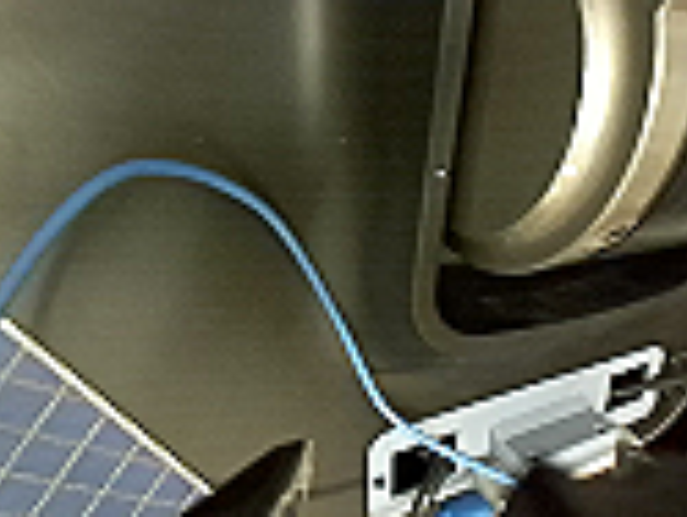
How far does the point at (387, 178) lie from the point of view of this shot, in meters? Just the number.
0.188

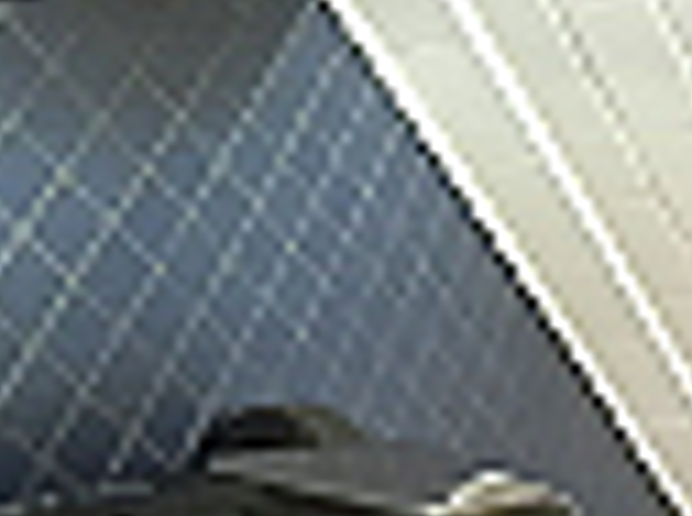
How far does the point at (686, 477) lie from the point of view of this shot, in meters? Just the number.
1.325

